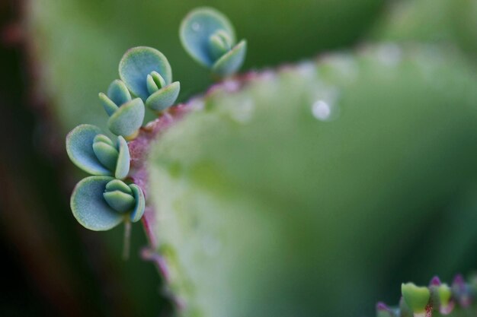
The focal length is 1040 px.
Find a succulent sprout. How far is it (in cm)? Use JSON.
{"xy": [106, 202], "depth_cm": 9.6}
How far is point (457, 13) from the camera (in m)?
0.141
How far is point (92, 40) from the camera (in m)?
0.134
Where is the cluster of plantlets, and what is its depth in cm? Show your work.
Pixel: (128, 119)
Edges: (75, 217), (212, 10)
Size in the image = sqrt((212 - 75)^2 + (217 - 10)^2) = 248 px
Actual size ≈ 2.3 cm
Depth = focal length * actual size / size in the image = 1040 * 2.3 / 248 = 9.6 cm
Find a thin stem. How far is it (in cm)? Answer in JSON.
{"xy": [126, 239], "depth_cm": 10.4}
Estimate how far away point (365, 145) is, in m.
0.124
